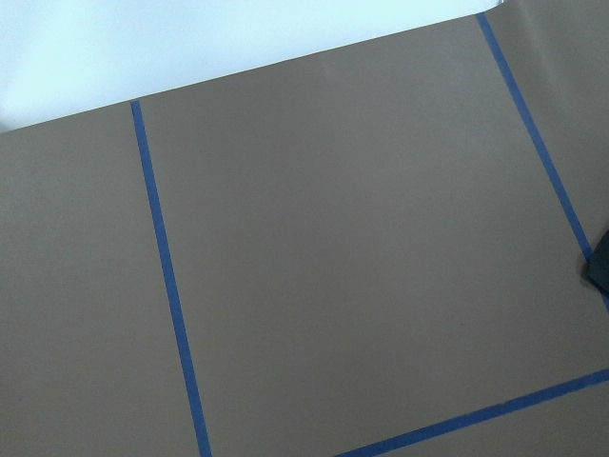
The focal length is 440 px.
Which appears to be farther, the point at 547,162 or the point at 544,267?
the point at 547,162

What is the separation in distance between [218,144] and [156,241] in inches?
4.72

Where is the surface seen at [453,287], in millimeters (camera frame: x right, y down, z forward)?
(144, 54, 428)

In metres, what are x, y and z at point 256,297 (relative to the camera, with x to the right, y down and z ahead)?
(-0.047, 0.064, 0.428)

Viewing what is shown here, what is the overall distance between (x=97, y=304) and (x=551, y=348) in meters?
0.433

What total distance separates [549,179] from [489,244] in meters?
0.097

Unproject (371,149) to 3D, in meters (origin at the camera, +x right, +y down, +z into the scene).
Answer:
(0.070, -0.085, 0.466)

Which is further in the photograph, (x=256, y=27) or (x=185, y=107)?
(x=256, y=27)

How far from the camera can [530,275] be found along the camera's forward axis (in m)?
0.431

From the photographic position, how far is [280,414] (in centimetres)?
40.0

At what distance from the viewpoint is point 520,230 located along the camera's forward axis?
44.2 centimetres

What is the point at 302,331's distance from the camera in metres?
0.419

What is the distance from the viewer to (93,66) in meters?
0.612

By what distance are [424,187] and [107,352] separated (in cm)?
35.0

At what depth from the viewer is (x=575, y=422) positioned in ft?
1.298

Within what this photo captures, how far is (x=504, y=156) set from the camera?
1.518 ft

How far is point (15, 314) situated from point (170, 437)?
0.631ft

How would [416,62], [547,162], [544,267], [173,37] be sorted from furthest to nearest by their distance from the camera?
[173,37] → [416,62] → [547,162] → [544,267]

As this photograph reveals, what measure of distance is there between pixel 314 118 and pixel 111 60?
33.2cm

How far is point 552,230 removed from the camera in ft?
1.450

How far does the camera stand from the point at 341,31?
0.623 metres

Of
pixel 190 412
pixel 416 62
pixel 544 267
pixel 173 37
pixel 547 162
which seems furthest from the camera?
pixel 173 37

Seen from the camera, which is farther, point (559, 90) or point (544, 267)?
point (559, 90)
